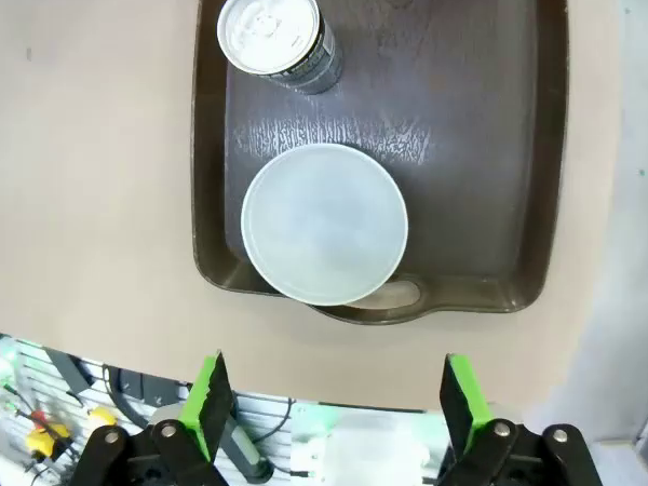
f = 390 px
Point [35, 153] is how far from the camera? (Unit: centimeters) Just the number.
33.2
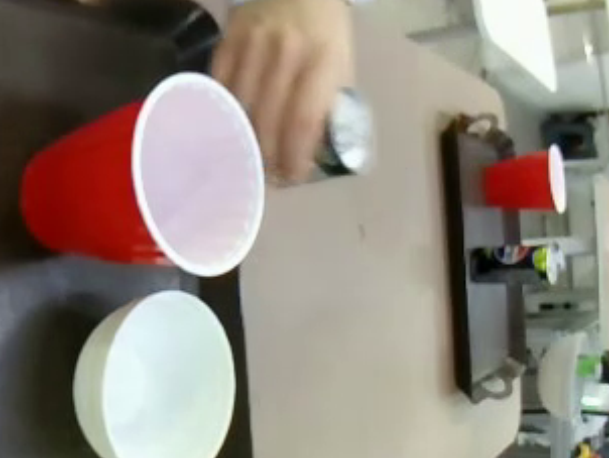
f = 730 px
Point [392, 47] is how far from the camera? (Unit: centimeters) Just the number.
87.8
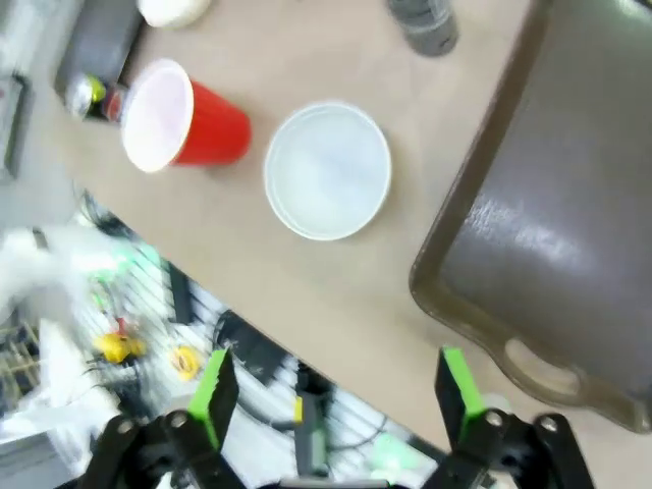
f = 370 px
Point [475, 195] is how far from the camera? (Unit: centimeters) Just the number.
29.0
